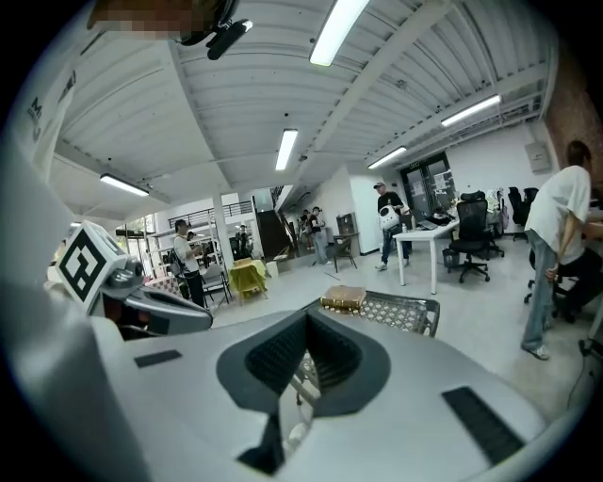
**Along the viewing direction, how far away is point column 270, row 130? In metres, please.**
Approximately 2.06 m.

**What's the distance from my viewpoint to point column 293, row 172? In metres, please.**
It's roughly 4.03 m from the lens.

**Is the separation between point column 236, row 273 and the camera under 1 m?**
no

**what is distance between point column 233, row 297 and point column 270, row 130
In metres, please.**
3.32 m or so.

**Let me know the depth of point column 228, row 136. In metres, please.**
Its depth is about 1.90 m.

